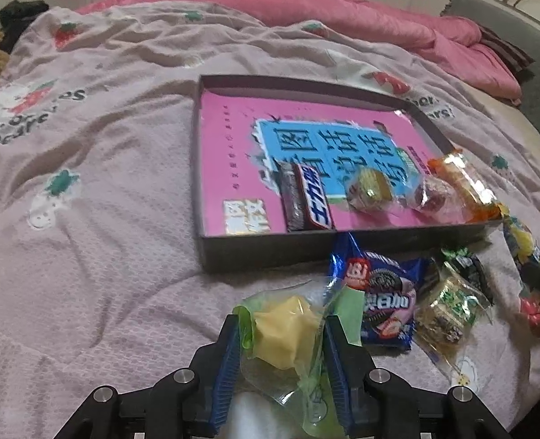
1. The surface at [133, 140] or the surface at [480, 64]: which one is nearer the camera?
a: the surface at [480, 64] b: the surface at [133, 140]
b
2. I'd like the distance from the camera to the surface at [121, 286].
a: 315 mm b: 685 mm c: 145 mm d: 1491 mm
c
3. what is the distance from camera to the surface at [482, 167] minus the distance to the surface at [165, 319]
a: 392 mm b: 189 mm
b
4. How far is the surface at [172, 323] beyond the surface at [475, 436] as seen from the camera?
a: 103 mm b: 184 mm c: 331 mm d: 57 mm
a
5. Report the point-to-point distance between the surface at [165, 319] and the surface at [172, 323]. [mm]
5 mm
